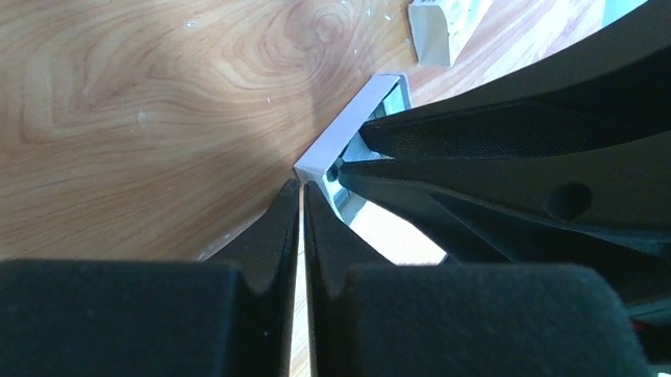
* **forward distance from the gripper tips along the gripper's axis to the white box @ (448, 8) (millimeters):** 77
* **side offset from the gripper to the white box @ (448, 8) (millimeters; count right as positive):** +59
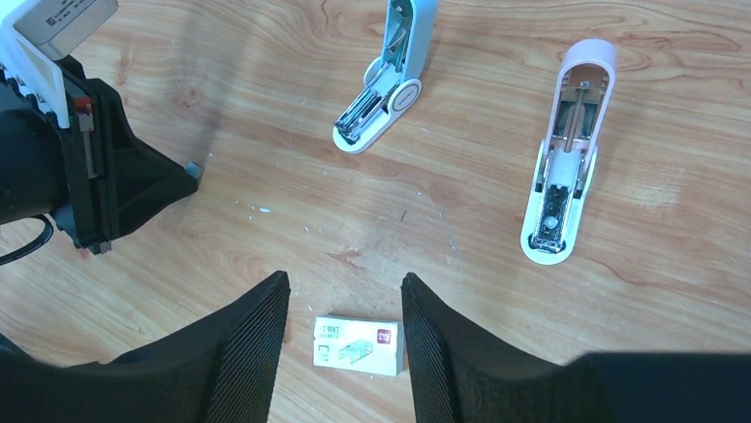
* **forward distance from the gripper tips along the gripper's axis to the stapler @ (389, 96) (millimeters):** 144
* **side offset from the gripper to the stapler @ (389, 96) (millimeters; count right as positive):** +23
